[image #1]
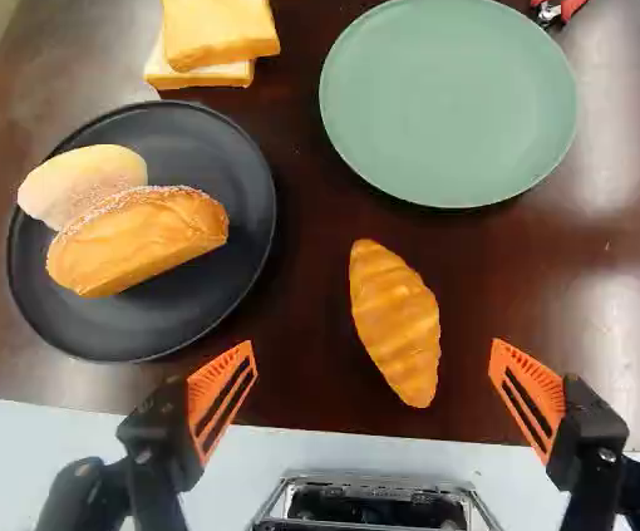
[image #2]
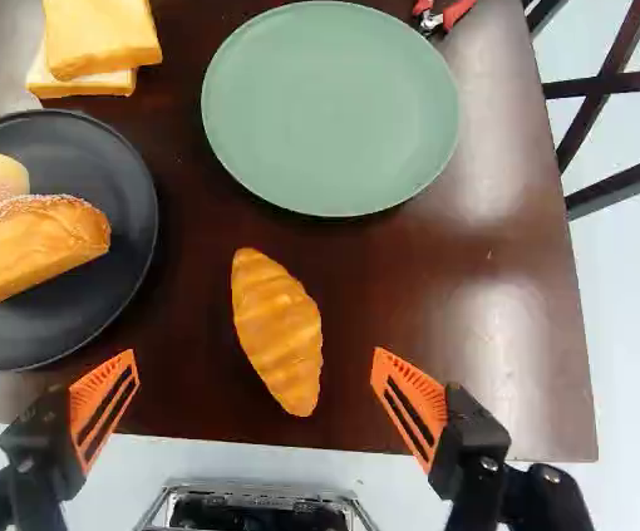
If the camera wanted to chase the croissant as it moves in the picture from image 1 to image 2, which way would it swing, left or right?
Left.
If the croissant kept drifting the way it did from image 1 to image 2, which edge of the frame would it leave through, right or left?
Left.
